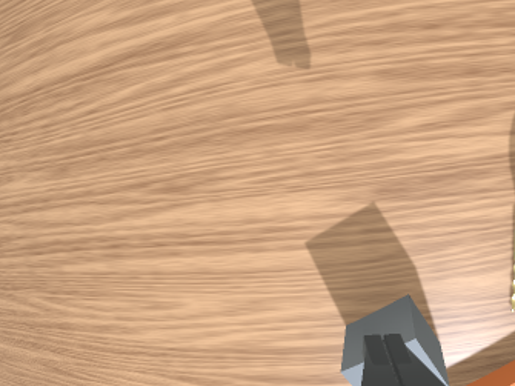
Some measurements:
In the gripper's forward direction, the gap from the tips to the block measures 59 millimeters.
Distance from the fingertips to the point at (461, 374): 134 millimeters.
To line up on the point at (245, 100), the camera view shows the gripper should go up.
